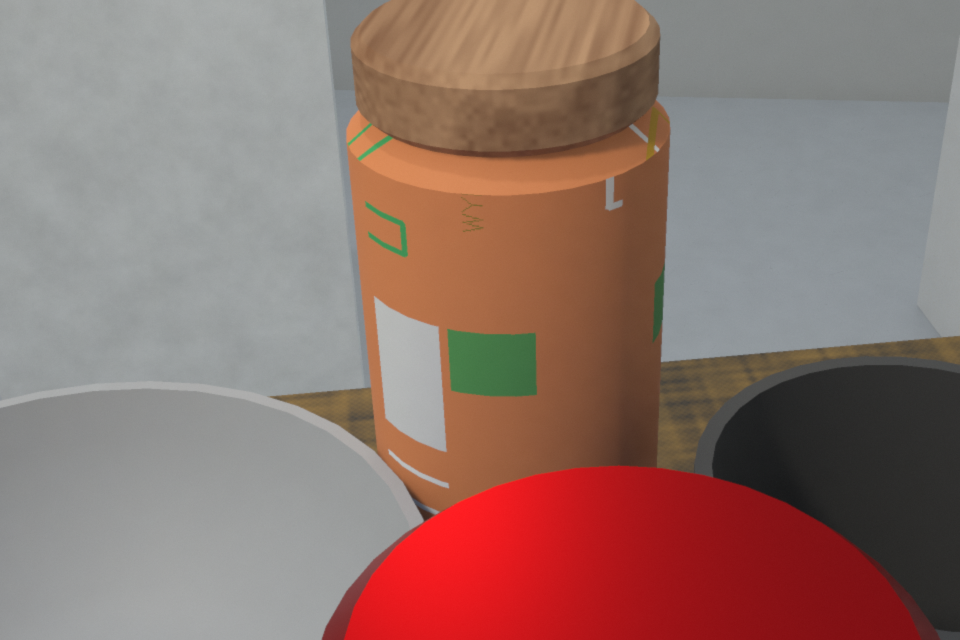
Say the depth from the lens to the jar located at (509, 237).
225 millimetres.
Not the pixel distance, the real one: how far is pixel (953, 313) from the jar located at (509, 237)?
1940 millimetres.
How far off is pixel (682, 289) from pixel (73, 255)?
1126 millimetres.
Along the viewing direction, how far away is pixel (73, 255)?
1448 millimetres.
